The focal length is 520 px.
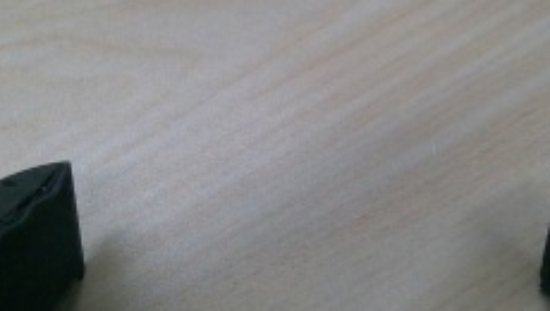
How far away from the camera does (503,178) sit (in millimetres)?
109

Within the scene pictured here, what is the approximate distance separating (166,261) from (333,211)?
3.4 cm

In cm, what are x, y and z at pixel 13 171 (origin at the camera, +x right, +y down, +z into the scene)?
(-5.6, 0.3, 10.9)

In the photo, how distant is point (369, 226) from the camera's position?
10.4 centimetres

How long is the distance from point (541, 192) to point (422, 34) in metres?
0.046

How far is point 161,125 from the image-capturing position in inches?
4.49

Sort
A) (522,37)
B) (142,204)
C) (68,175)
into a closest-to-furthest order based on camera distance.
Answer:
(68,175), (142,204), (522,37)

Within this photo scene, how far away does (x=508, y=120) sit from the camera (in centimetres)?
11.5

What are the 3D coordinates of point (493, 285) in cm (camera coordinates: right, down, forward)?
(4.1, 2.5, 9.8)

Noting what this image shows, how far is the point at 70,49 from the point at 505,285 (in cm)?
10.8

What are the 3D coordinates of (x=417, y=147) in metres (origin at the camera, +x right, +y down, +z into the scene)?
(0.030, -0.002, 0.112)

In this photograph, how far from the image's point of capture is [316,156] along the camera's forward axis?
11.1 centimetres

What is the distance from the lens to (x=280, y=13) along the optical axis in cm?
12.9

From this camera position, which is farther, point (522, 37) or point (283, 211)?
point (522, 37)

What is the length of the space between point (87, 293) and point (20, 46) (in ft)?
0.211

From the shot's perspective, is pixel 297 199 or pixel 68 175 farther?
pixel 297 199

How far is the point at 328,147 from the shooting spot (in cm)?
11.2

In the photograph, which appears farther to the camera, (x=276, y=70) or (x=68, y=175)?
(x=276, y=70)

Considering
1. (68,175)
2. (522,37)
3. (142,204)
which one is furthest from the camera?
(522,37)

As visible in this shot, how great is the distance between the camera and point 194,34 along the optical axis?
0.126m

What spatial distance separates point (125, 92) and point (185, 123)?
0.017 m

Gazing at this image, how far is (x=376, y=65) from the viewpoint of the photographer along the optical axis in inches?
4.80
